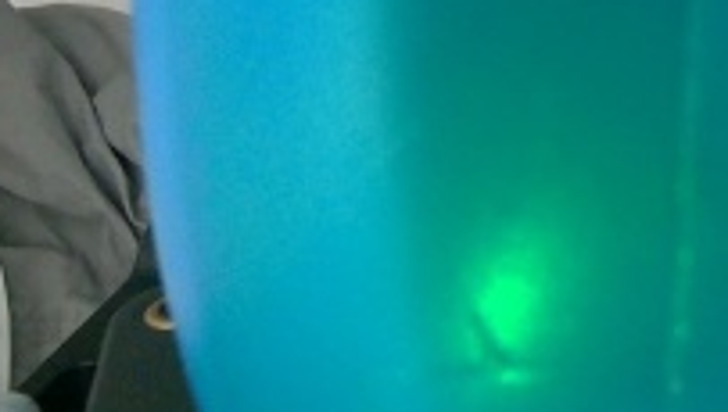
<question>how far away is point (536, 116) from the camera in this shot</question>
<answer>About 4.8 cm</answer>
<question>how far away is point (561, 130) from the blue bottle near (661, 51)</question>
<answer>About 0.8 cm</answer>
<question>what is distance of the blue bottle near (661, 51) to the camera</question>
<answer>About 4.6 cm</answer>
<question>For this photo, is point (561, 130) or point (84, 288) closer to the camera?</question>
<answer>Point (561, 130)</answer>
<question>Estimate the camera's range to point (134, 184).</question>
<answer>About 38.8 cm</answer>
<question>Where along the depth axis is point (16, 363), counting from the camera?</question>
<answer>About 38.1 cm</answer>
<question>Calculate the distance from point (16, 363) to point (536, 116).</question>
<answer>About 37.7 cm</answer>
